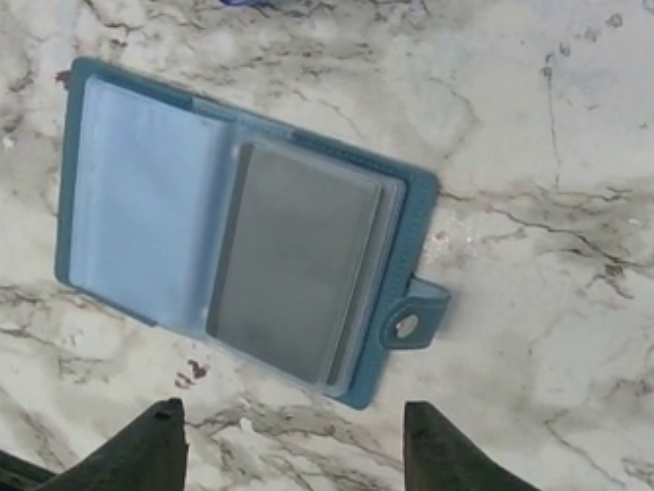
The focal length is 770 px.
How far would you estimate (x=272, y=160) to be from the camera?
29.1 centimetres

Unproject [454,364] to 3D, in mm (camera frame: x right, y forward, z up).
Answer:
(50, 301, -47)

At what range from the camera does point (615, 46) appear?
0.817 feet

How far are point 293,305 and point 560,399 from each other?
0.357 feet

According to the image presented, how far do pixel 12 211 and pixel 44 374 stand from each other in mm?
85

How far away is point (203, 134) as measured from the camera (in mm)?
299

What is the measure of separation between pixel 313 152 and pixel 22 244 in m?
0.161

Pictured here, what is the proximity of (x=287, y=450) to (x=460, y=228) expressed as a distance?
0.437 ft

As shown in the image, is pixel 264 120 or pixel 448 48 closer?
pixel 448 48

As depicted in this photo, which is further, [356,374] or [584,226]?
[356,374]

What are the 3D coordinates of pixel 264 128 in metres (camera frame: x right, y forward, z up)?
(-0.024, 0.298, 0.044)

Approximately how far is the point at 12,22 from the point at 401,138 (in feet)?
0.571

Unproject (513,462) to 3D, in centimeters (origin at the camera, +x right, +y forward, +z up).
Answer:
(7.5, 30.3, -8.7)

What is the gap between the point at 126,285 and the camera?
0.334 meters

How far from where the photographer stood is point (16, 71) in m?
0.336

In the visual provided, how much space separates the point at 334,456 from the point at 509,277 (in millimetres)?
115

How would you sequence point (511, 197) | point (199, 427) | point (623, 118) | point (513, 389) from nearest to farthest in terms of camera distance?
1. point (623, 118)
2. point (511, 197)
3. point (513, 389)
4. point (199, 427)

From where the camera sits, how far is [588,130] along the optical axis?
25.9 centimetres

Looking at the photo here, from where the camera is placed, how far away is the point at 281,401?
0.336 meters

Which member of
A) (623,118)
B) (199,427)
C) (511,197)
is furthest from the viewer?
(199,427)

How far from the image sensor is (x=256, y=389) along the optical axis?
0.339 meters

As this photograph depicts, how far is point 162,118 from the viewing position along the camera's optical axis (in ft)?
0.994

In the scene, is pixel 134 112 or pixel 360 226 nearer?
pixel 360 226
